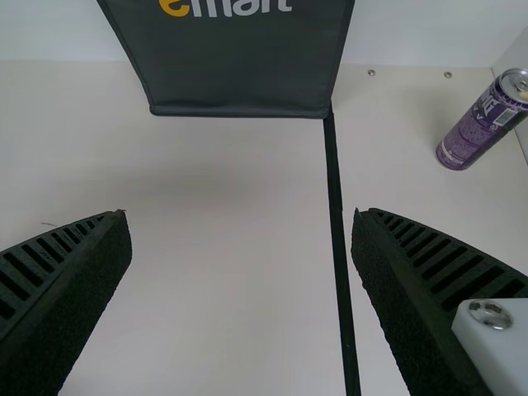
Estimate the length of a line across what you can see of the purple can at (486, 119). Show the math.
Real size: about 5.4 cm
Edges: (473, 105), (503, 136)
Size in pixels = sqrt((503 - 473)^2 + (136 - 105)^2) = 43 px
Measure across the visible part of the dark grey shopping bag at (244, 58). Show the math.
Real size: about 28.7 cm
Edges: (129, 58), (340, 58)
Size in pixels = 340 - 129 = 211 px
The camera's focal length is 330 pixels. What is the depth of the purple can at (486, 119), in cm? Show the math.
Distance = focal length * real size / size in pixels = 330 * 5.4 / 43 = 41.4 cm
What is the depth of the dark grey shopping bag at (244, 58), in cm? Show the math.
Distance = focal length * real size / size in pixels = 330 * 28.7 / 211 = 44.9 cm
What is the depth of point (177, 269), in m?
0.427
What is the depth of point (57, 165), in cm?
49.2
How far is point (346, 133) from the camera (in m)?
0.526
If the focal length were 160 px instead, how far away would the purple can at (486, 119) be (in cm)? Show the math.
Distance = focal length * real size / size in pixels = 160 * 5.4 / 43 = 20.1 cm
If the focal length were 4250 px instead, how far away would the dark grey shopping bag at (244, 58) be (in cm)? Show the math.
Distance = focal length * real size / size in pixels = 4250 * 28.7 / 211 = 578.1 cm
